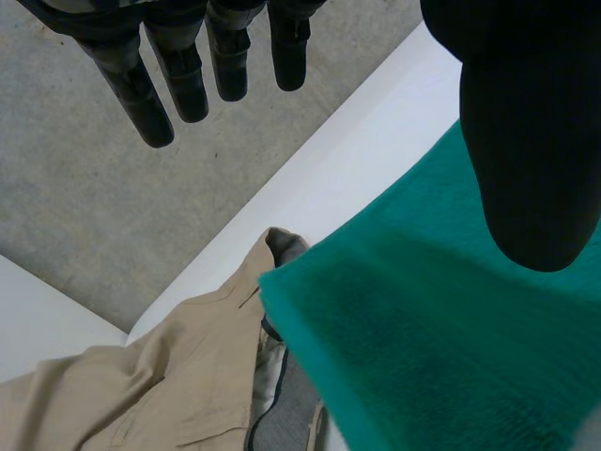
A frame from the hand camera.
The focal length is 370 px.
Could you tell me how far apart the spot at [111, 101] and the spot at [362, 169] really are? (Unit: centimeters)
roughly 43.5 cm

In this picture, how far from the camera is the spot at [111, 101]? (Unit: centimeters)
Close to 58.5 cm.

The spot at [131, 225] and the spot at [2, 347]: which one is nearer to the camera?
The spot at [2, 347], I think.

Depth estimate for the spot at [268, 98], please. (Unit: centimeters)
About 64.9 cm.

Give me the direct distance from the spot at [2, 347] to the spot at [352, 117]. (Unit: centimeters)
About 57.5 cm apart.

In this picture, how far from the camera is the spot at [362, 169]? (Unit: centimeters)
Maybe 40.4 cm.

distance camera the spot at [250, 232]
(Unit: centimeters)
Close to 53.8 cm.

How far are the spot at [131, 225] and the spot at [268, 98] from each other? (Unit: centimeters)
approx 32.9 cm

